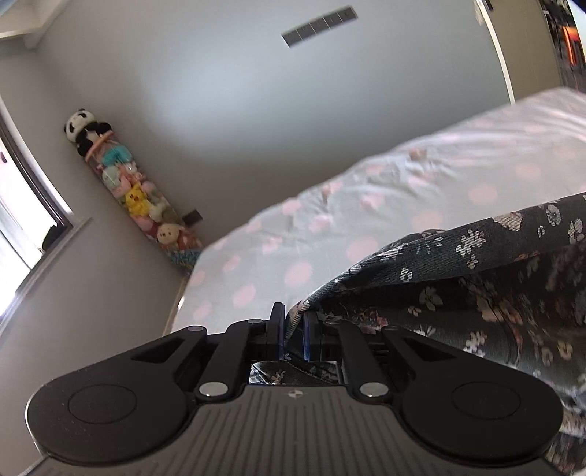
How far is the wall vent at 318,23 from me, looking through this camera?
About 1108 millimeters.
How far is pixel 168,121 from me, looking through this camera?
About 1383 millimeters.
How far is the bed at 329,219 from me, looking through this camera?
About 712 millimeters.
